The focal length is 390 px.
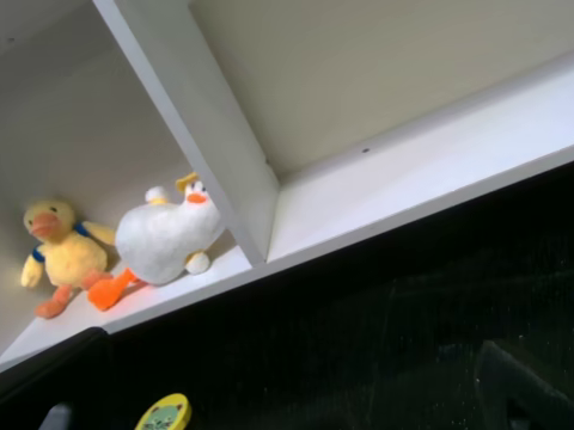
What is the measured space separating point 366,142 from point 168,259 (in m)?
0.267

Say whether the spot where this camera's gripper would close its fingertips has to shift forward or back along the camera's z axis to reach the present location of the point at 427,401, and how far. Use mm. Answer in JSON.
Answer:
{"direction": "forward", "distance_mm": 155}

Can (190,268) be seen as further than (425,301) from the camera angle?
Yes

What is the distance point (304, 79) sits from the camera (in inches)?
17.68

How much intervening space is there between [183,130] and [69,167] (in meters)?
0.259

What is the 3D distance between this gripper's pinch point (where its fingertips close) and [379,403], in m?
0.207

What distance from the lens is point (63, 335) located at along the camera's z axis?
38.9 cm

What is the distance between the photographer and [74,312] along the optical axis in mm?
419

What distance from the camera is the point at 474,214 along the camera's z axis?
15.81 inches

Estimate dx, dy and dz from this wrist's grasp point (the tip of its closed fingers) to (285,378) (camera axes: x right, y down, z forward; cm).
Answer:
(-0.5, 10.7, 23.0)

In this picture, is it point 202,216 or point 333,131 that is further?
point 333,131

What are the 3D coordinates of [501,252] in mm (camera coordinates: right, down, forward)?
(190, 33, 339)

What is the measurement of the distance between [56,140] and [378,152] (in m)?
0.363

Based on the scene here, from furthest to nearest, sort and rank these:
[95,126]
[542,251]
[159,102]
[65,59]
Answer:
[95,126] → [65,59] → [542,251] → [159,102]

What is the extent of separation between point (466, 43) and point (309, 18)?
179mm

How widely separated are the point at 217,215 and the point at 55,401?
0.278 meters

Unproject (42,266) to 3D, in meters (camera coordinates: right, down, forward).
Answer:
(-0.284, 0.061, 0.462)

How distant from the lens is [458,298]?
31.9cm

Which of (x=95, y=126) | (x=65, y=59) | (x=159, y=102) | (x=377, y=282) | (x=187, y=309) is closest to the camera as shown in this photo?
(x=159, y=102)

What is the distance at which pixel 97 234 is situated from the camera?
479 mm

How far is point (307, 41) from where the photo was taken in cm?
43.1

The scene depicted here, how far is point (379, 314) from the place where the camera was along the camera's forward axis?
34.3 cm

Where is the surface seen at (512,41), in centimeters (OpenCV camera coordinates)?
(25.3, -19.5, 42.9)

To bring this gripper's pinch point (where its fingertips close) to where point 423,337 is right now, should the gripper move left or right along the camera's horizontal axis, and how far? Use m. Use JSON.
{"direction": "right", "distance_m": 0.104}

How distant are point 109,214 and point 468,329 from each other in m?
0.417

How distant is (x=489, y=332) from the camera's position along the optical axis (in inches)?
10.93

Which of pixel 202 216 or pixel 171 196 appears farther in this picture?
pixel 171 196
